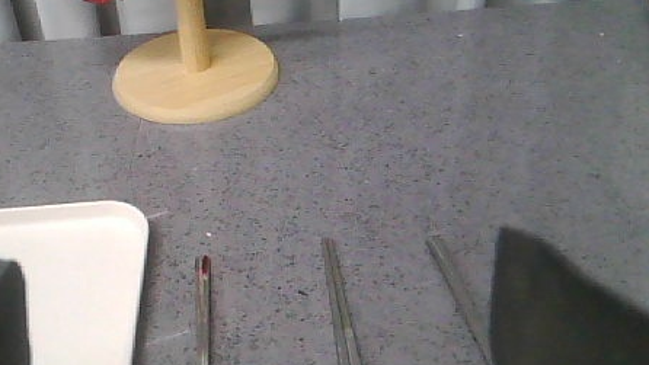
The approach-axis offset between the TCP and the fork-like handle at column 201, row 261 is 29.5 cm.
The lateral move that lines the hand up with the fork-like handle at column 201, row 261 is 3.6 cm left.
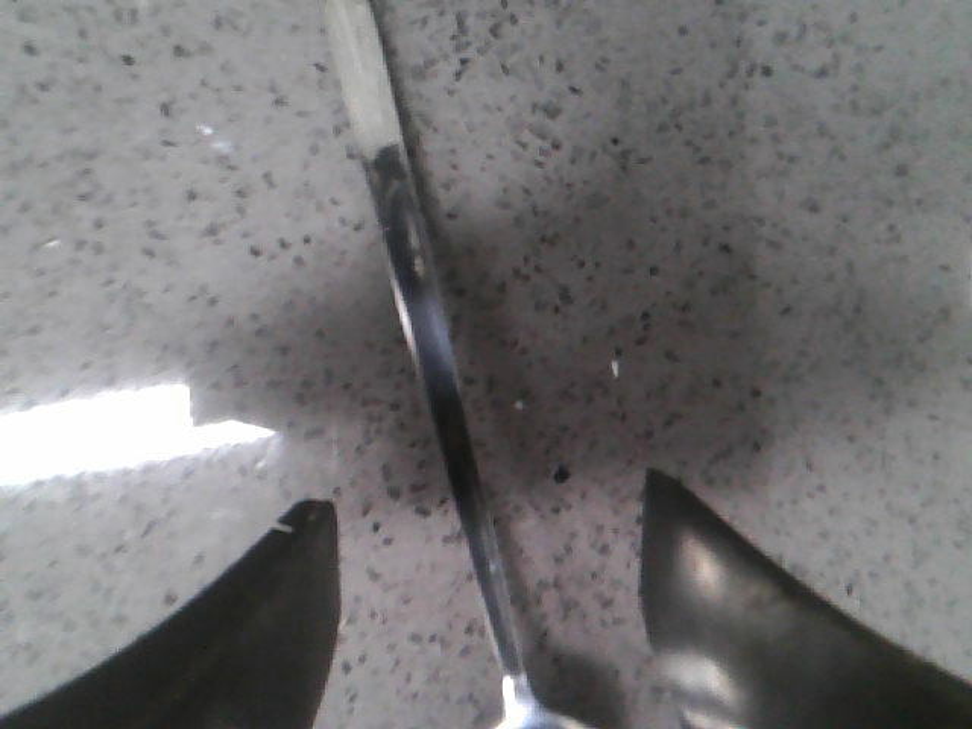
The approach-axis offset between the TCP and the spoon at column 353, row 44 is 4.7 cm.
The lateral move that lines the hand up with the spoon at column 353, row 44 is 2.6 cm left.
